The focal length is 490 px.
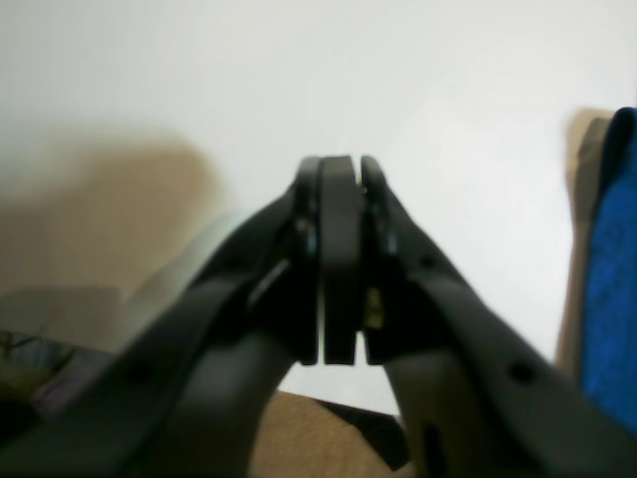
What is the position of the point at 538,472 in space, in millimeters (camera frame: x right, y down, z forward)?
(23, 24, 50)

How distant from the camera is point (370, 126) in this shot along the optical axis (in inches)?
6.35

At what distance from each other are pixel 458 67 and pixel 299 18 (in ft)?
0.183

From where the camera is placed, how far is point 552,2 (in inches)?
6.17

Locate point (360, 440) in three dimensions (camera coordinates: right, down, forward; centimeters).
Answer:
(8.1, 37.9, 93.6)

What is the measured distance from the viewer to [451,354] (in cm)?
6.9

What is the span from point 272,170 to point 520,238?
0.282 ft

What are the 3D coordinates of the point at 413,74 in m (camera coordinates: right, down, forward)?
(0.032, -0.055, 0.160)

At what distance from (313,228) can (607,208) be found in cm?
11.6

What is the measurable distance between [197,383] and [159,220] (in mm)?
109

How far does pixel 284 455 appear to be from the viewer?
0.947m

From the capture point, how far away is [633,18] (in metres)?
0.156

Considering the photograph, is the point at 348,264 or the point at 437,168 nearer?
the point at 348,264

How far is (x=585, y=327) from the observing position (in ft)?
0.530

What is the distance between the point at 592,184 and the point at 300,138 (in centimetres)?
10.0

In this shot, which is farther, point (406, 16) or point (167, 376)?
point (406, 16)

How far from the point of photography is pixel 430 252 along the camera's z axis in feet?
0.289

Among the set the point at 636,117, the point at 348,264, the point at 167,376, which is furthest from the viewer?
the point at 636,117

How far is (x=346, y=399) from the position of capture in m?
0.168

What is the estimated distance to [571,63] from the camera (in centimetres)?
15.8

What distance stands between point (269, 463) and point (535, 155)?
3.033ft

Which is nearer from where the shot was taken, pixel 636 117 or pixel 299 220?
pixel 299 220

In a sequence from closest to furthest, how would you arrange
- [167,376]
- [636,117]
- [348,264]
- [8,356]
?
1. [167,376]
2. [348,264]
3. [636,117]
4. [8,356]
